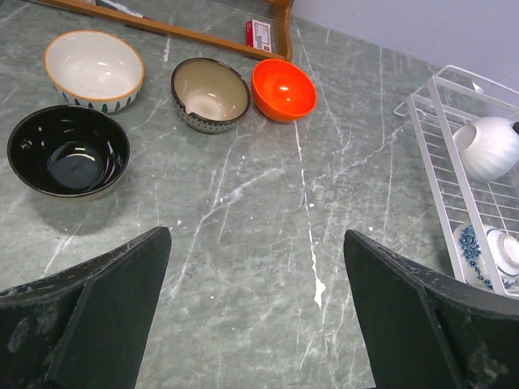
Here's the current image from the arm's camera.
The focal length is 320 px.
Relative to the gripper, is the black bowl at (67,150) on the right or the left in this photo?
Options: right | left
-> left
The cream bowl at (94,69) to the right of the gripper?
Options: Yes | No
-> No
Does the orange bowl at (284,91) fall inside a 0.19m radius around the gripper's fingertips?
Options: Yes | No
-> No
